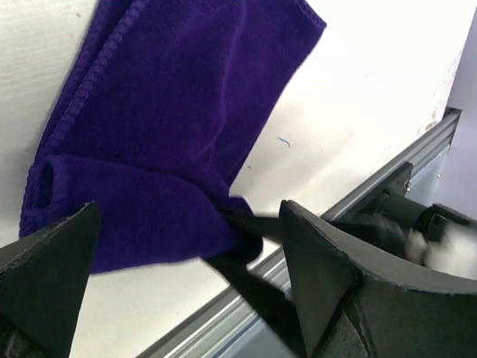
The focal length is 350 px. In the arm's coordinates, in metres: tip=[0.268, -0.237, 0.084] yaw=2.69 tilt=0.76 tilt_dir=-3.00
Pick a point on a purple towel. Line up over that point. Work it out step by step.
Purple towel: at (202, 32)
Where the gripper would land: (126, 155)
Offset right in the picture ≈ 0.054 m
Offset up in the picture ≈ 0.061 m
Picture right, in the arm's axes = (cos(yaw), sin(yaw)) = (cos(2.69), sin(2.69)) = (-0.900, 0.436)
Picture up, in the arm's axes = (-sin(yaw), cos(yaw)) = (-0.436, -0.900)
Move = offset right · picture right + offset up · picture up = 0.054 · (-0.900, 0.436) + 0.061 · (-0.436, -0.900) = (-0.075, -0.031) m
Goal = tip + move = (0.268, -0.237) + (-0.075, -0.031) = (0.193, -0.268) m
Length of the move = √((-0.075)² + (-0.031)²) = 0.081 m
Already lined up (within 0.02 m)? 0.081 ≥ 0.02, so no
